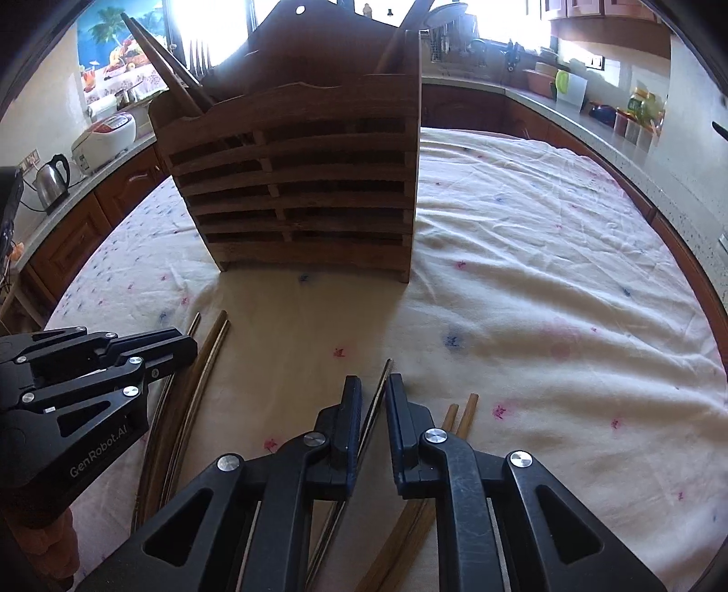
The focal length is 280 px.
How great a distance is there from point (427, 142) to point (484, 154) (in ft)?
0.259

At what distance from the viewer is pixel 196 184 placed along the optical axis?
0.423 feet

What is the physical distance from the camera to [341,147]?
0.108m

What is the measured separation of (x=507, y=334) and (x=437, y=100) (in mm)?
1146

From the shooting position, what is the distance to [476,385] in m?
0.124

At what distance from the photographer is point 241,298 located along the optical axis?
0.166 meters

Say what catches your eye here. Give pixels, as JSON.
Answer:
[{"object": "kettle", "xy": [53, 180]}, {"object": "dark metal chopstick", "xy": [382, 378]}]

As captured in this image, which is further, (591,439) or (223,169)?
(223,169)

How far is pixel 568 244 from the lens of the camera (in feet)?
0.607

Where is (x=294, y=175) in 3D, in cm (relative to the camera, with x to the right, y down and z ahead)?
(-3.7, -6.7, 12.2)

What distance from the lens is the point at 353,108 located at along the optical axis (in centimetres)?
9.2

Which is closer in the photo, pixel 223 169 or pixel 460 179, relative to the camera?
pixel 223 169

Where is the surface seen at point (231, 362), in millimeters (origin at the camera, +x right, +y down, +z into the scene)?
(-75, 27, 137)

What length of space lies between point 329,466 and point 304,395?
0.195 feet

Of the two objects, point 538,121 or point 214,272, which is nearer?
point 214,272

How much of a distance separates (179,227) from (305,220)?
194mm

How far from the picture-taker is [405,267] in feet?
0.523

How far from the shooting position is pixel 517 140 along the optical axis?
345 mm
